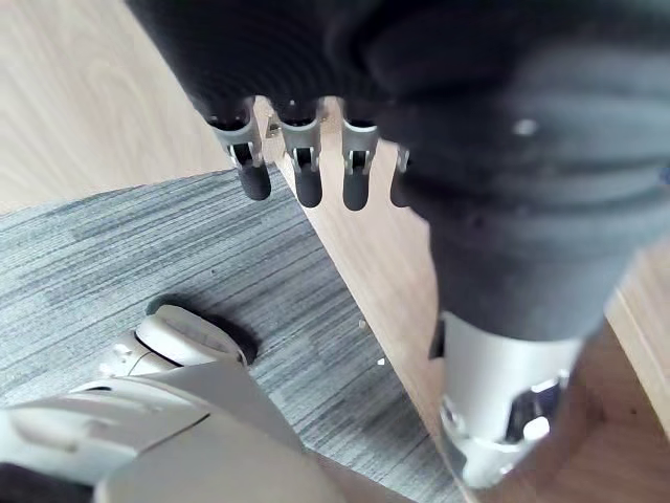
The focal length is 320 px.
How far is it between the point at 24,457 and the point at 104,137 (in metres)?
0.392

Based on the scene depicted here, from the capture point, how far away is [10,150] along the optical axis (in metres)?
0.327

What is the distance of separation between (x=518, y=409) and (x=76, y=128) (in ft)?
1.478

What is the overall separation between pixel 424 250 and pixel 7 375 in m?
0.702

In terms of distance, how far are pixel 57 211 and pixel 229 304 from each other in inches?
11.99

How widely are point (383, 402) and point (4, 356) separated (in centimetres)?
61.4

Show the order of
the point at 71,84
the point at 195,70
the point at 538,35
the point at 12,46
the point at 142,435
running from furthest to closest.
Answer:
the point at 71,84
the point at 12,46
the point at 142,435
the point at 195,70
the point at 538,35

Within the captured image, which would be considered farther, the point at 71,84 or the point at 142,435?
the point at 71,84

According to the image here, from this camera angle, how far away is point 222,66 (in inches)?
2.63

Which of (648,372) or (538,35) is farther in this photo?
(648,372)

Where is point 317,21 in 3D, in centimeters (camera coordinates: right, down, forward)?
(-0.4, -3.8, 5.0)

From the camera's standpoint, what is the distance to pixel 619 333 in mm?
234

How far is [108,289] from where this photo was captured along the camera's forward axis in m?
0.512

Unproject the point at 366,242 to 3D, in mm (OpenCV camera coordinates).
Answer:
(41, -34, 604)

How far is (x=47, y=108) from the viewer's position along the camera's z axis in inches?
11.61

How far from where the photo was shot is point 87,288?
503 mm

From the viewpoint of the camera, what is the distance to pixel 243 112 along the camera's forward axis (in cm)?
11.9

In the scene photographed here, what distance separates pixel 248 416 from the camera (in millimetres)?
127

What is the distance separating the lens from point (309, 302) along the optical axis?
0.614 metres

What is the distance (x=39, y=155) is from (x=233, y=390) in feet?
1.296

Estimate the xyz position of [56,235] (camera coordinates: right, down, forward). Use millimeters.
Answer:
(-458, -39, 502)

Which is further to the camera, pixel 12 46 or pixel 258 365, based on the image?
pixel 258 365

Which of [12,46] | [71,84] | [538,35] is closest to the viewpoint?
[538,35]
